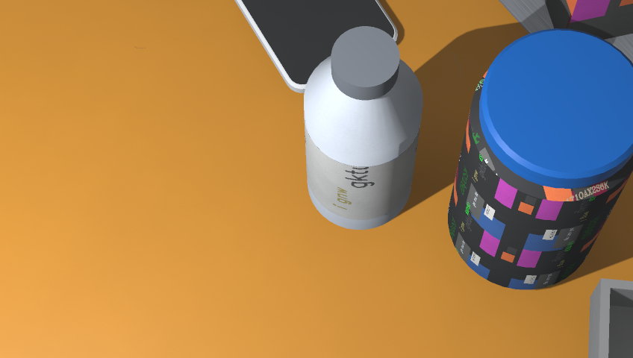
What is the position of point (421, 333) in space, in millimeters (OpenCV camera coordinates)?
(54, 79, 682)

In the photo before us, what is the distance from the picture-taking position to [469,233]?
2.146 ft

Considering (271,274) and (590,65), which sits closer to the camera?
(590,65)

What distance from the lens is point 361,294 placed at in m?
0.69

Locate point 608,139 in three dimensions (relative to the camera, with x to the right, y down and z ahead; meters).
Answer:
(0.122, -0.017, 0.559)

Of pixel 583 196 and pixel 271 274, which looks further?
pixel 271 274

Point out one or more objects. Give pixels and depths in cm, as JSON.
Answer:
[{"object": "jar", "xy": [543, 157], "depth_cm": 55.6}]

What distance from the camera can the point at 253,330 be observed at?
2.243ft

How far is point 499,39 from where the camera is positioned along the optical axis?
2.448ft

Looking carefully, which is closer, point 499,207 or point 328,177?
point 499,207

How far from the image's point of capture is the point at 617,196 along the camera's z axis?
602 mm

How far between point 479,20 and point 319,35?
3.60 inches

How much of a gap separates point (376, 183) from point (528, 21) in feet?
0.54

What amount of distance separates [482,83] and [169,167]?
20.3 cm

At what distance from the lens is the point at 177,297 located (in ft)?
2.27

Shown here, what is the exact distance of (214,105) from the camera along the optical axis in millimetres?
733

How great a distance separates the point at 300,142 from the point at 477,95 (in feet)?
0.52

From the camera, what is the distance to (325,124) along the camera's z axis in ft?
2.00
